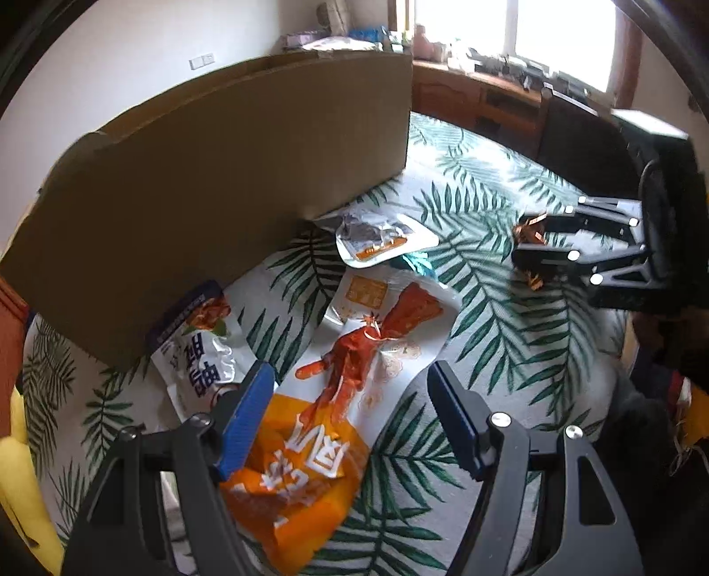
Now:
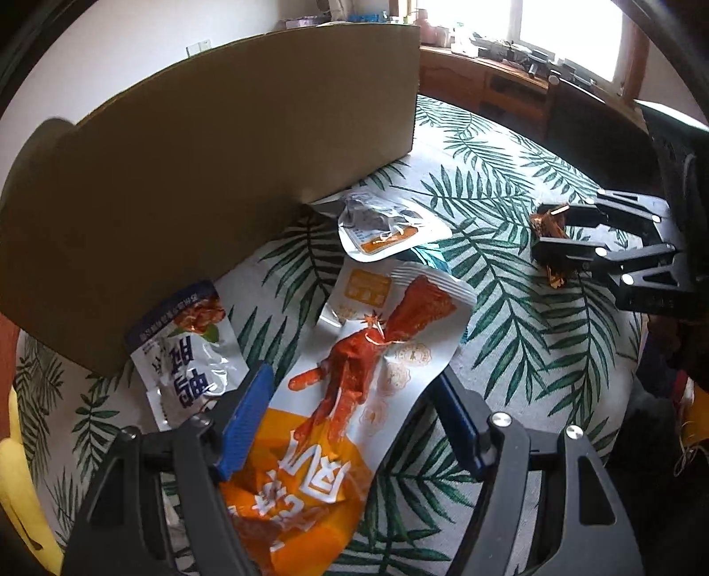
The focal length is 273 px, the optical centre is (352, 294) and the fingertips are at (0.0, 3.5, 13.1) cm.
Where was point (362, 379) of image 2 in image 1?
[361, 369]
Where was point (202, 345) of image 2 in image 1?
[212, 340]
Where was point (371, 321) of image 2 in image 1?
[369, 320]
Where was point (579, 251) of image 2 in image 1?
[556, 256]
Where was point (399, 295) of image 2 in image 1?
[393, 299]
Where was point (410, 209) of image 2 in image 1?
[402, 222]
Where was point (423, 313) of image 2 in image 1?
[414, 315]
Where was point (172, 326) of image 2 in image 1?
[185, 326]
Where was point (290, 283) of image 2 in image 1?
[295, 288]
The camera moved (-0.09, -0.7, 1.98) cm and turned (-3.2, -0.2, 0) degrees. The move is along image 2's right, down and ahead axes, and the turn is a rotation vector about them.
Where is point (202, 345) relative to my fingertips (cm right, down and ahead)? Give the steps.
Same point in image 1: (212, 340)
Lens distortion: large, but it has little effect on this depth
Without the rotation = (212, 340) rotated by (3.2, 0.2, 0) degrees = (214, 324)
Parallax in y = 324 - 345 = -21 px
Pixels from centre = 324 - 294 = 30 px
Depth = (focal length * move down - pixels from centre * move ahead) / parallax = (273 * (-0.7) - 30 * 1.98) / (-21) = (-191.1 - 59.4) / (-21) = -250.5 / (-21) = 11.9 cm
Right of the camera ≈ -7.4 cm
Down from the camera ≈ 2.5 cm
Offset = (right, down, depth) - fingertips = (-7.4, 2.5, 11.9) - (0.0, 3.5, 13.1) = (-7.4, -1.0, -1.2) cm
Between the fingers? no
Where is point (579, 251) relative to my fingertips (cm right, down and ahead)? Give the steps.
Same point in image 1: (556, 256)
Lens distortion: too large to triangulate
Depth by eye ≈ 12.0 cm
Right of the camera ≈ 13.7 cm
Down from the camera ≈ -2.7 cm
Offset = (right, down, depth) - fingertips = (13.7, -2.7, 12.0) - (0.0, 3.5, 13.1) = (13.7, -6.2, -1.1) cm
Between the fingers? no
